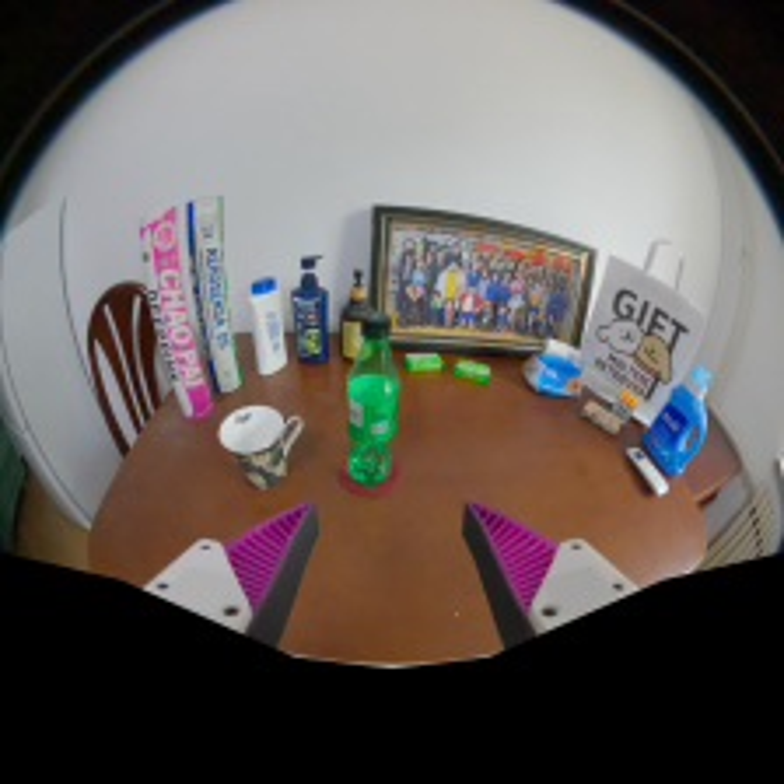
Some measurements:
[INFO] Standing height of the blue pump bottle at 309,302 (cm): 19
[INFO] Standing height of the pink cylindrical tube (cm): 37
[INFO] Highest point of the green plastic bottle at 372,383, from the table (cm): 25
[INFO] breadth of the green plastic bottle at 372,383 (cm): 5
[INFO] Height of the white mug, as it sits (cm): 9
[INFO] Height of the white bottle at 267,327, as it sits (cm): 20
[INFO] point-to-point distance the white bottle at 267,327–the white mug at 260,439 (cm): 27
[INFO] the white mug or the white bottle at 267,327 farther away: white bottle
